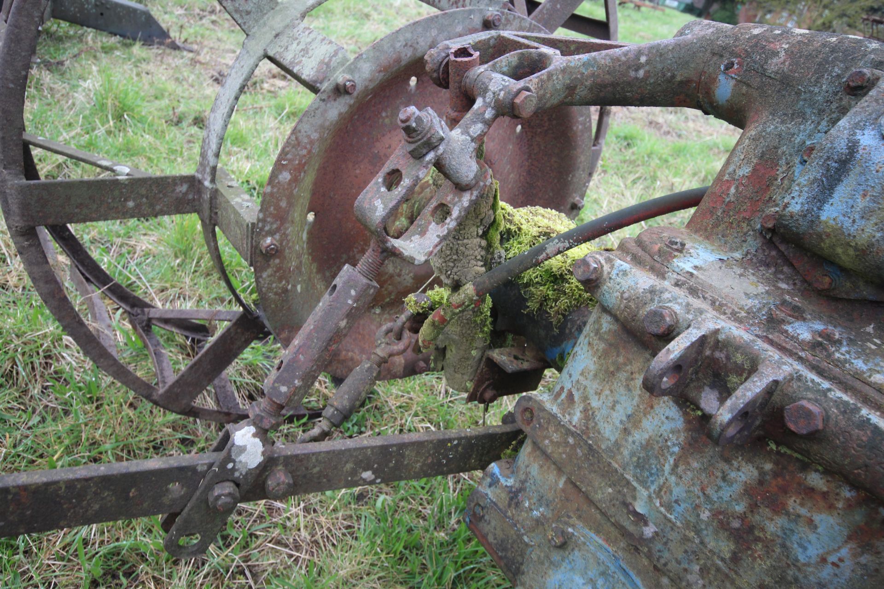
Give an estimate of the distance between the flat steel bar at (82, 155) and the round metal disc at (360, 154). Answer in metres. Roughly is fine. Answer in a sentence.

The actual distance between the flat steel bar at (82, 155) and the round metal disc at (360, 154) is close to 0.6 m.

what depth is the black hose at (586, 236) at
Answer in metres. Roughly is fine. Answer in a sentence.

The range from the camera to the black hose at (586, 236) is 1.2 m.

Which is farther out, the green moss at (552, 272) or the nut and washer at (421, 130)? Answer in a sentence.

Of the two, the green moss at (552, 272) and the nut and washer at (421, 130), the farther is the green moss.

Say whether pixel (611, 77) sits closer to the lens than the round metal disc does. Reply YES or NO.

YES

